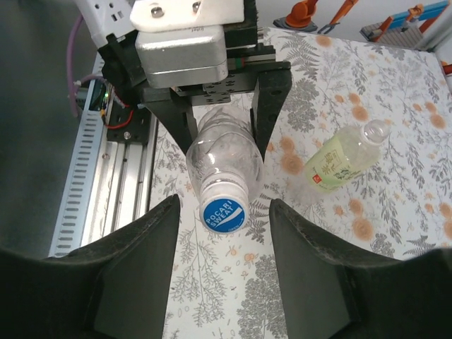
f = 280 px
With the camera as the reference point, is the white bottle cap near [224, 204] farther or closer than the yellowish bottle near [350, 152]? Closer.
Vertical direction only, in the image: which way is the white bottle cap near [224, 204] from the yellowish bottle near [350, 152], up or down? Down.
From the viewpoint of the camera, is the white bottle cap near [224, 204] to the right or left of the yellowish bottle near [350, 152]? Left.
